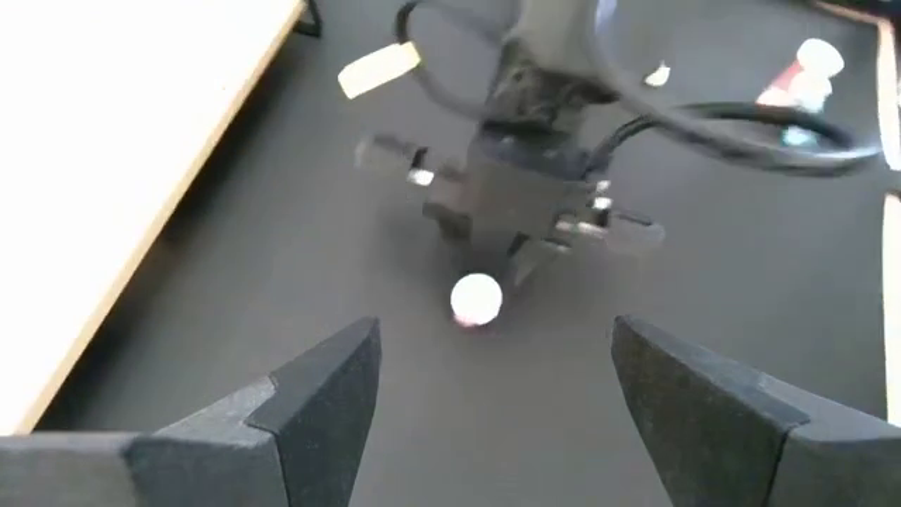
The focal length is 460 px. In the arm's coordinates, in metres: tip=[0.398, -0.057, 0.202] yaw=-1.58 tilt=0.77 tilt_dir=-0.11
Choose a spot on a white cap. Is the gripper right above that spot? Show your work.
White cap: at (821, 61)
Spot straight below the gripper: (440, 412)
Offset right in the image ≈ 0.287 m
Offset up in the image ≈ 0.253 m
Image right, in the arm's axes = (cos(yaw), sin(yaw)) = (cos(-1.58), sin(-1.58)) = (-0.009, -1.000)
Image up, in the arm's axes = (-sin(yaw), cos(yaw)) = (1.000, -0.009)
Move = offset right · image right + offset up · image up = 0.287 · (-0.009, -1.000) + 0.253 · (1.000, -0.009) = (0.250, -0.289) m
Target = tip + move = (0.398, -0.057) + (0.250, -0.289) = (0.648, -0.346) m
Distance to move = √(0.250² + (-0.289)²) = 0.382 m
Lined up (within 0.02 m)? 0.382 ≥ 0.02, so no
